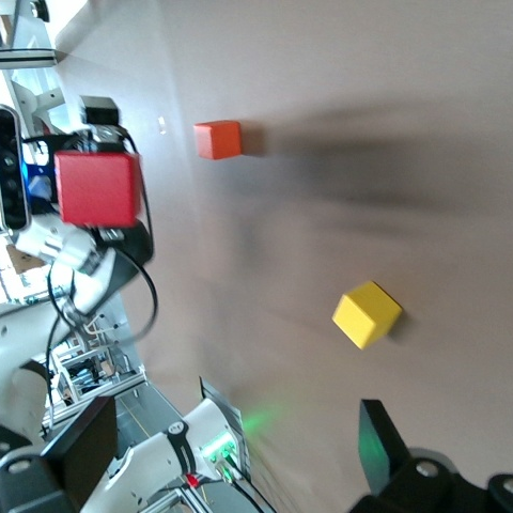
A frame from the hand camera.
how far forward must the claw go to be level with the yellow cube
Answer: 11.1 in
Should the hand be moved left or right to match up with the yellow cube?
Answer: right
